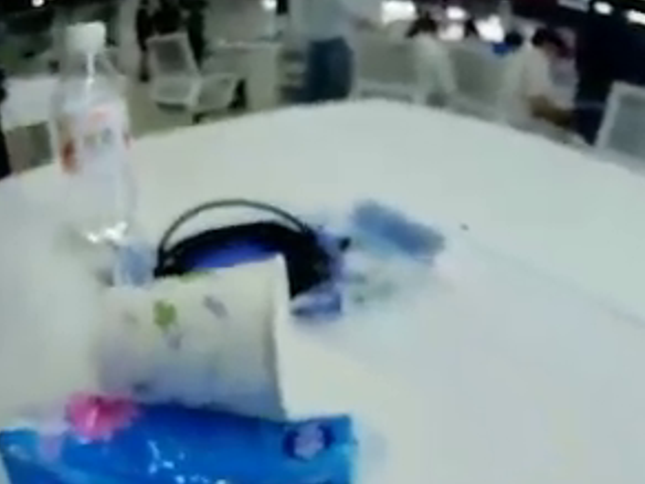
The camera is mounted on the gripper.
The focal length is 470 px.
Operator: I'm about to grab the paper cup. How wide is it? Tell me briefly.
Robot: My estimate is 0.054 metres.
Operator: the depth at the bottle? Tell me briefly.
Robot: The depth is 0.296 metres.
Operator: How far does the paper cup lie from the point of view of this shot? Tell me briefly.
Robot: Somewhere near 0.178 metres.
